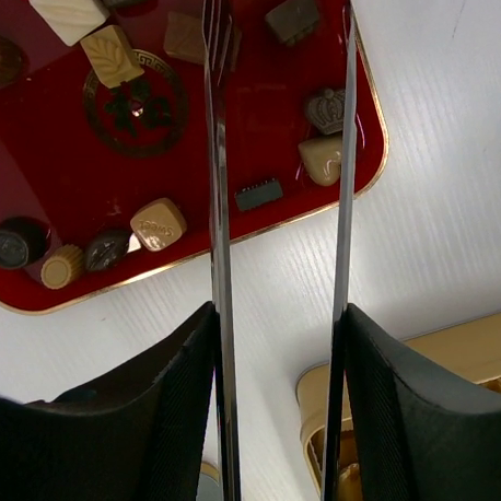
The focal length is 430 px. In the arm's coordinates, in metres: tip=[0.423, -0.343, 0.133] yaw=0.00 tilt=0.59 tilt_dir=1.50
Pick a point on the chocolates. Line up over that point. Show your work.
Chocolates: pixel (156, 224)
Going straight down, the gripper lands at: (271, 238)
Offset right in the picture ≈ -0.064 m
Offset up in the picture ≈ 0.011 m
Picture right, in the arm's axes = (cos(yaw), sin(yaw)) = (cos(0.00), sin(0.00)) = (1.000, 0.000)
Picture up, in the arm's axes = (-sin(yaw), cos(yaw)) = (0.000, 1.000)
Move = offset right · picture right + offset up · picture up = -0.064 · (1.000, 0.000) + 0.011 · (0.000, 1.000) = (-0.064, 0.011) m
Target = tip + move = (0.423, -0.343) + (-0.064, 0.011) = (0.359, -0.332) m
Distance to move = √((-0.064)² + 0.011²) = 0.065 m
Lined up already (within 0.02 m)? 0.065 ≥ 0.02, so no
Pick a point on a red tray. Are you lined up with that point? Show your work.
Red tray: pixel (2, 171)
Going straight down, the gripper lands at: (271, 238)
Offset right in the picture ≈ -0.150 m
Offset up in the picture ≈ 0.040 m
Picture right, in the arm's axes = (cos(yaw), sin(yaw)) = (cos(0.00), sin(0.00)) = (1.000, 0.000)
Picture up, in the arm's axes = (-sin(yaw), cos(yaw)) = (0.000, 1.000)
Move = offset right · picture right + offset up · picture up = -0.150 · (1.000, 0.000) + 0.040 · (0.000, 1.000) = (-0.150, 0.040) m
Target = tip + move = (0.423, -0.343) + (-0.150, 0.040) = (0.273, -0.303) m
Distance to move = √((-0.150)² + 0.040²) = 0.155 m
Lined up (within 0.02 m)? 0.155 ≥ 0.02, so no
